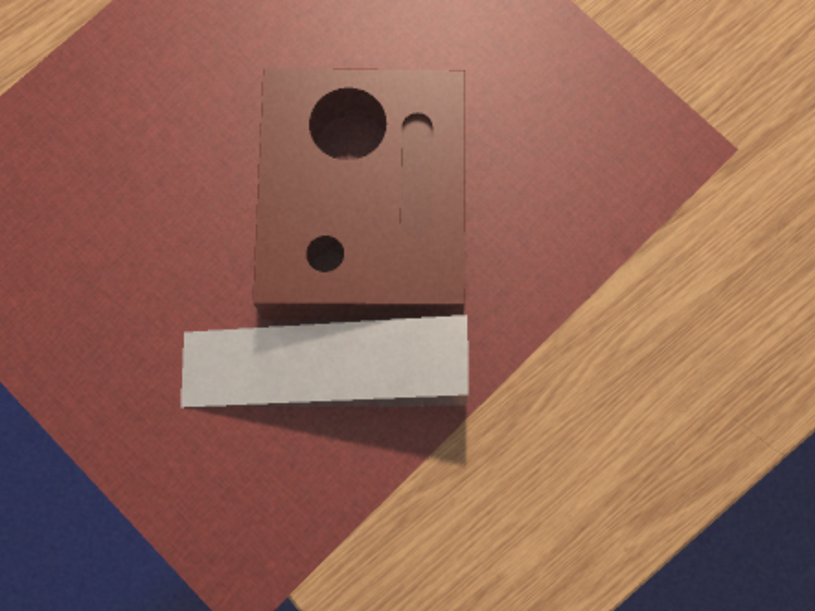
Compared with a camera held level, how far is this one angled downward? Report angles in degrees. around 75°
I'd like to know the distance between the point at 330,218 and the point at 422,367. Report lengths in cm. around 11 cm
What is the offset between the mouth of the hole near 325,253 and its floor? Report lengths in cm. around 3 cm
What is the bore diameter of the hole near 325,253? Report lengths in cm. around 2 cm
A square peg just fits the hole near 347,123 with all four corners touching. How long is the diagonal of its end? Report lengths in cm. around 5 cm
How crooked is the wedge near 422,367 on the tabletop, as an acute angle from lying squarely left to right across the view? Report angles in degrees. around 0°
